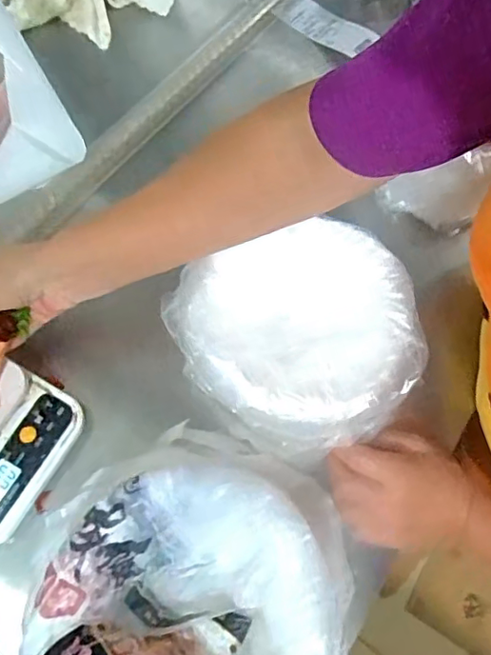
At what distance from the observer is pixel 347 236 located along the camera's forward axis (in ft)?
1.55

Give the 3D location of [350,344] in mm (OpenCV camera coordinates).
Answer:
(83, 10, 437)

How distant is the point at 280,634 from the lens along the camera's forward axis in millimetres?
383

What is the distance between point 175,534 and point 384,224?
35.5 cm

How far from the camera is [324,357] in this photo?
43.4 cm

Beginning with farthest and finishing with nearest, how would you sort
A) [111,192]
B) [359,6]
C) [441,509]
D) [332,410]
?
1. [359,6]
2. [111,192]
3. [441,509]
4. [332,410]

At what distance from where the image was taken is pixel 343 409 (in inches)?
16.54

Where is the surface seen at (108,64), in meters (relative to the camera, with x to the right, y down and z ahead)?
(-0.180, -0.350, 0.712)

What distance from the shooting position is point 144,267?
16.95 inches

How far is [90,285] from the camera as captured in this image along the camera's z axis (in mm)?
440

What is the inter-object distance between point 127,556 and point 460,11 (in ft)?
1.29

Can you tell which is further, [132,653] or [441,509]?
[441,509]

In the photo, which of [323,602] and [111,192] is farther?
[111,192]

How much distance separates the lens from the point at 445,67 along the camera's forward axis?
0.841ft

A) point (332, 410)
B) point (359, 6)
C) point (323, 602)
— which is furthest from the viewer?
point (359, 6)

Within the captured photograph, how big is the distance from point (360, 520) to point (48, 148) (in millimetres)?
447

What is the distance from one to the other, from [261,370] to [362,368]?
76mm

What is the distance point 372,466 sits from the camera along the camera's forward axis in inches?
18.46

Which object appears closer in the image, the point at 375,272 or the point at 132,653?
the point at 132,653

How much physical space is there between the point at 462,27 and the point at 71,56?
59.7cm

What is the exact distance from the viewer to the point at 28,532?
1.708 ft

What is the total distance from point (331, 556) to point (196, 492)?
14.5 cm

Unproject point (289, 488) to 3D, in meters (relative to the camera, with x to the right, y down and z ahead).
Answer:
(0.039, 0.131, 0.486)
